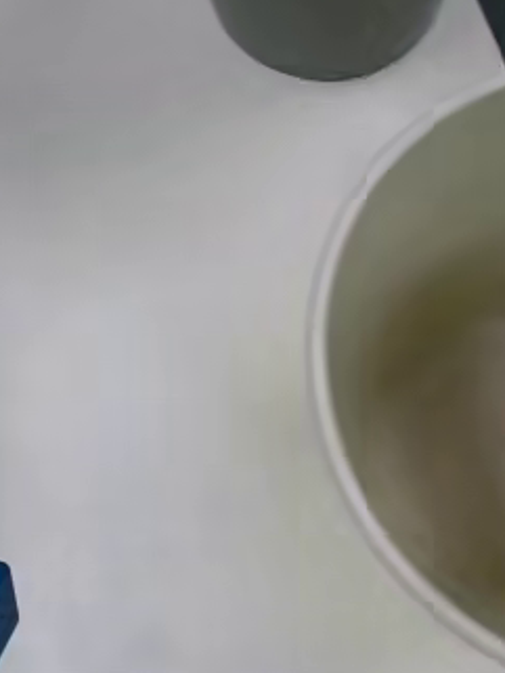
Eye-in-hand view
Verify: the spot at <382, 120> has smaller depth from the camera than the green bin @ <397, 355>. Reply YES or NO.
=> NO
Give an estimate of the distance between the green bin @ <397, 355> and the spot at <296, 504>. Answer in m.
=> About 0.105 m, straight-line.
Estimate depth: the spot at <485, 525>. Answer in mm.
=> That's 437 mm.
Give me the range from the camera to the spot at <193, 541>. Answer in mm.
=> Maybe 467 mm.
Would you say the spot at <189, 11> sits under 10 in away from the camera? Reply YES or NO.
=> NO
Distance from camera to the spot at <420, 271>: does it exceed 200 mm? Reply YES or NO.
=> YES
